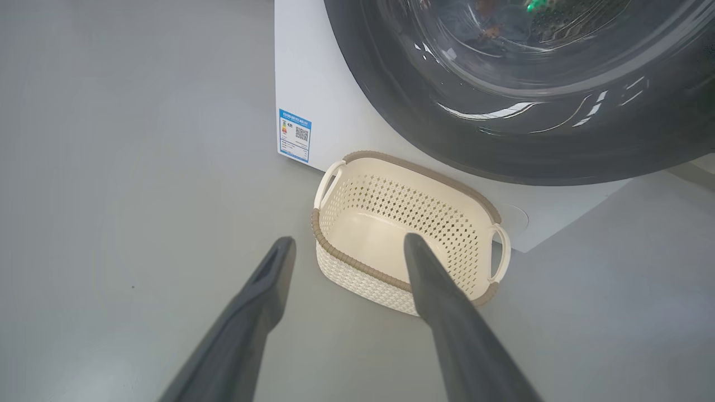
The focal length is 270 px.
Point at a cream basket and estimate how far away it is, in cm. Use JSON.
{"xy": [388, 199], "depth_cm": 52.6}
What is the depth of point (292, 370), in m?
0.362
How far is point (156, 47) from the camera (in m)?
0.702
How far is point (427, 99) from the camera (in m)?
0.354
